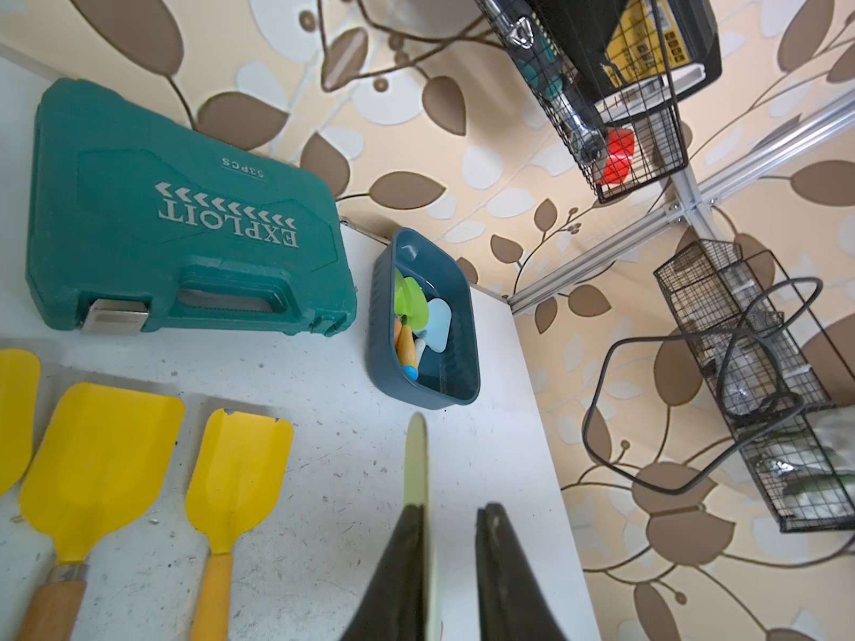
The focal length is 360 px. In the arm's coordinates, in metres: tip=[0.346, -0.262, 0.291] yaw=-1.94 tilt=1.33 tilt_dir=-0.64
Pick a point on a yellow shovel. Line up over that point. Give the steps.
Yellow shovel: pixel (247, 442)
Spot straight below the gripper: (142, 611)
Error right in the image ≈ 0.018 m
Error up in the image ≈ 0.109 m
Image right, in the arm's axes = (cos(yaw), sin(yaw)) = (cos(-1.94), sin(-1.94)) = (-0.361, -0.933)
Image up, in the arm's axes = (-sin(yaw), cos(yaw)) = (0.933, -0.361)
Move = error right × image right + error up × image up = 0.018 × (-0.361, -0.933) + 0.109 × (0.933, -0.361) = (0.095, -0.056) m
Target = tip + move = (0.346, -0.262) + (0.095, -0.056) = (0.441, -0.318) m
Length of the move = √(0.095² + (-0.056)²) = 0.110 m
Already lined up (within 0.02 m)? 0.110 ≥ 0.02, so no
